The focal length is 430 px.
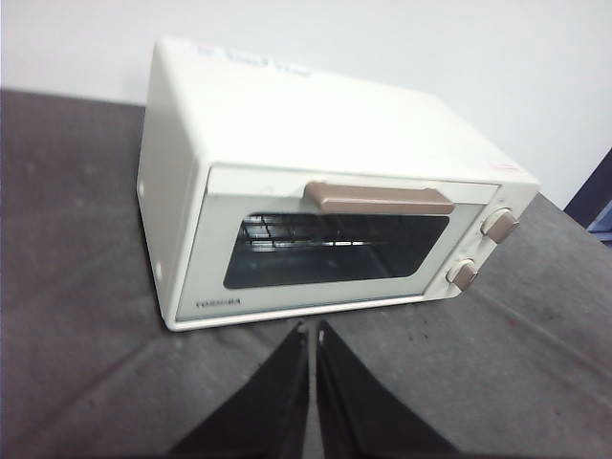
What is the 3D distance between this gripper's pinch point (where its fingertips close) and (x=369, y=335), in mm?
383

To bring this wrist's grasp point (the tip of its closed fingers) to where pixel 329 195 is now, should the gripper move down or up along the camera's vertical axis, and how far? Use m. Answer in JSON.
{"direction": "up", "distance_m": 0.055}

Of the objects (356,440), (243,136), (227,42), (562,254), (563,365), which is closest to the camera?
(356,440)

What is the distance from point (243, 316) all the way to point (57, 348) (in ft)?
0.499

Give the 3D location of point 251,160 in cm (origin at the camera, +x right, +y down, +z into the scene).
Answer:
(-4.2, -4.7, 29.0)

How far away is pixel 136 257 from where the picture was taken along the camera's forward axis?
460mm

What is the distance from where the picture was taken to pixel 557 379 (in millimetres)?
542

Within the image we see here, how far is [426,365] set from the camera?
484 mm

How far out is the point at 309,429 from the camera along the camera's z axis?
1.226 feet

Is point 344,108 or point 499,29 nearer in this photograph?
point 344,108

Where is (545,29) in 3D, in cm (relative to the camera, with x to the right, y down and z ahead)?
(49.5, -42.8, 92.9)

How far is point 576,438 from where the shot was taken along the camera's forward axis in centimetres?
47.5

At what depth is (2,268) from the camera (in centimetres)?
39.6

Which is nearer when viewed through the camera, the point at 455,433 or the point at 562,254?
the point at 455,433

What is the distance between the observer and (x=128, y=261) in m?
0.452

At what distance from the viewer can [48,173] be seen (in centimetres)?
51.7

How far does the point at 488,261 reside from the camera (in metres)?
0.714

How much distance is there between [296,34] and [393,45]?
0.192 m

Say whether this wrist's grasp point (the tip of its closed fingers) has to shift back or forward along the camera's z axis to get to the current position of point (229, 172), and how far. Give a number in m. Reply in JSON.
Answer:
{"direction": "forward", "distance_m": 0.164}

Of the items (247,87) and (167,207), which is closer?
(167,207)

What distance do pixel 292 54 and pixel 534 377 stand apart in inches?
23.80

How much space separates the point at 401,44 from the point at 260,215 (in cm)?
60.9

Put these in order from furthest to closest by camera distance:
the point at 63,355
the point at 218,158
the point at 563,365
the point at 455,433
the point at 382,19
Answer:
the point at 382,19 → the point at 563,365 → the point at 455,433 → the point at 63,355 → the point at 218,158

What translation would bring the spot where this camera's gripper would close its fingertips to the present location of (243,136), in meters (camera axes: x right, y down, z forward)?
(-0.051, -0.097, 0.188)

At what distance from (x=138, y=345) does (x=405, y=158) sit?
287mm

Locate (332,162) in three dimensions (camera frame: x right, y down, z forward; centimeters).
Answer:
(1.4, -5.1, 32.7)

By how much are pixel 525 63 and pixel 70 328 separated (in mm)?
1025
